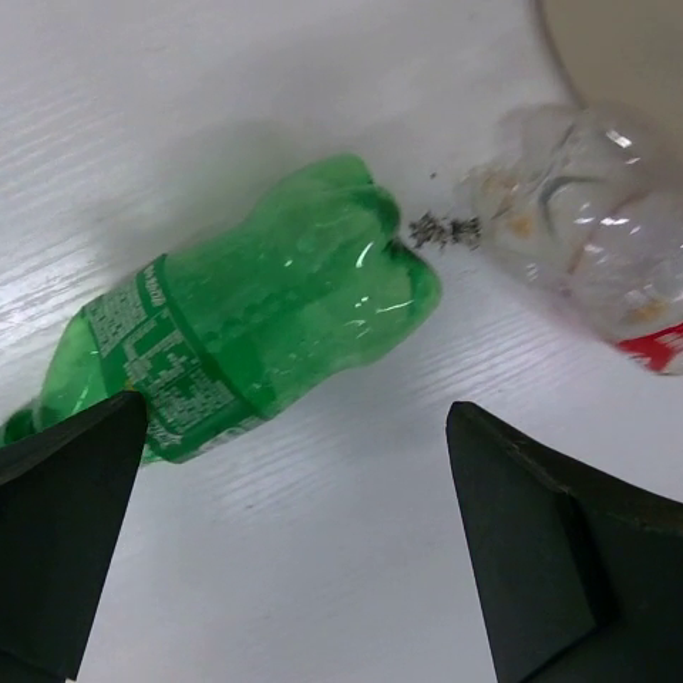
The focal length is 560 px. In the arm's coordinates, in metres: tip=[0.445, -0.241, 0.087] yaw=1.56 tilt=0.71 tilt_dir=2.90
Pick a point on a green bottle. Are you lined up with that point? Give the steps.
Green bottle: at (232, 323)
Spot straight below the gripper: (287, 398)
Offset right in the picture: about -0.014 m
Offset up in the picture: about 0.021 m
Picture right, in the arm's axes = (cos(yaw), sin(yaw)) = (cos(1.56), sin(1.56)) = (0.011, 1.000)
Picture up, in the arm's axes = (-sin(yaw), cos(yaw)) = (-1.000, 0.011)
Move = offset right * picture right + offset up * picture up = -0.014 * (0.011, 1.000) + 0.021 * (-1.000, 0.011) = (-0.021, -0.014) m
Target = tip + move = (0.445, -0.241) + (-0.021, -0.014) = (0.424, -0.255) m
Distance to move = sqrt((-0.021)^2 + (-0.014)^2) = 0.025 m
Lined up (within 0.02 m)? 0.025 >= 0.02, so no
